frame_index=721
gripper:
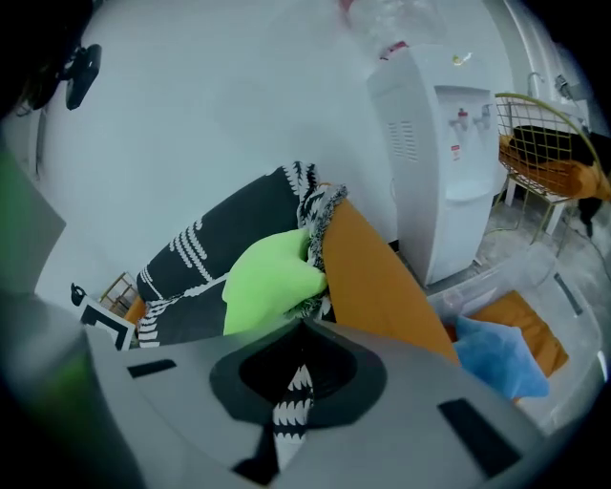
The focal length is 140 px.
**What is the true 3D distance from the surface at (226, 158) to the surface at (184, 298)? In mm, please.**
The distance of the surface at (226, 158) from the surface at (184, 298) is about 757 millimeters.

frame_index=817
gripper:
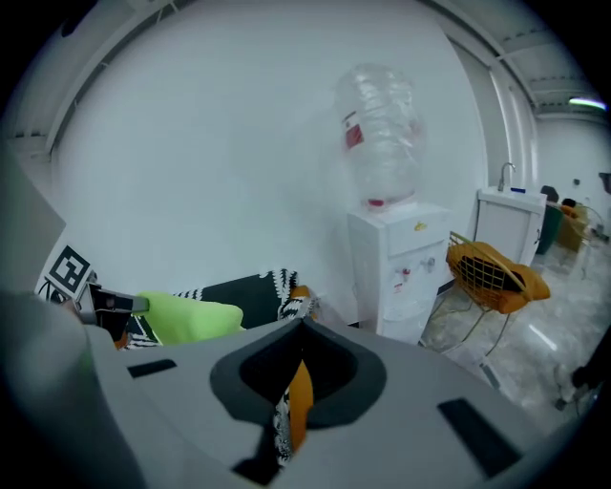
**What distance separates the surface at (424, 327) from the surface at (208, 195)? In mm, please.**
The distance separating the surface at (424, 327) and the surface at (208, 195) is roughly 1198 millimeters.

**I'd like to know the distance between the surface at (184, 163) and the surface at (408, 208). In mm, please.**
The distance from the surface at (184, 163) to the surface at (408, 208) is 866 millimeters.

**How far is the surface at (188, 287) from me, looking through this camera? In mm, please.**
From the viewpoint of this photo, the surface at (188, 287) is 662 millimeters away.

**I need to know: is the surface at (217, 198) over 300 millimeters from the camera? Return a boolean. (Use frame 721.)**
true

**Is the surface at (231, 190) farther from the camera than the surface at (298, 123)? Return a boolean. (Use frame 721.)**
true

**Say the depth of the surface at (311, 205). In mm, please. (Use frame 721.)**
Measured from the camera, the surface at (311, 205) is 383 millimeters away.

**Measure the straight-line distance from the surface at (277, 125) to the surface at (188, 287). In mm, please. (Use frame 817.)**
The surface at (188, 287) lies at a distance from the surface at (277, 125) of about 900 millimeters.

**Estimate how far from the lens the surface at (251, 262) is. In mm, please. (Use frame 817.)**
The surface at (251, 262) is at a depth of 650 millimeters.

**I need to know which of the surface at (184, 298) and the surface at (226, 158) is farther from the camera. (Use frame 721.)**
Comparing the surface at (226, 158) and the surface at (184, 298), the more distant object is the surface at (184, 298).

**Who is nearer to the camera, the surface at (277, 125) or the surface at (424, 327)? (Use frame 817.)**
Of the two, the surface at (277, 125) and the surface at (424, 327), the one nearest the camera is the surface at (277, 125).

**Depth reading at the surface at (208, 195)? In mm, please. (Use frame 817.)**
In camera coordinates, the surface at (208, 195) has a depth of 520 millimeters.

